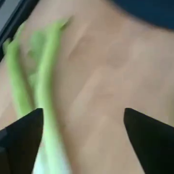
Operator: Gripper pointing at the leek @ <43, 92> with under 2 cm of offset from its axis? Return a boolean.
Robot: false
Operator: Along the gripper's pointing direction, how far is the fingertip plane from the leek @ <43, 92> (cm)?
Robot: 10.4 cm forward.
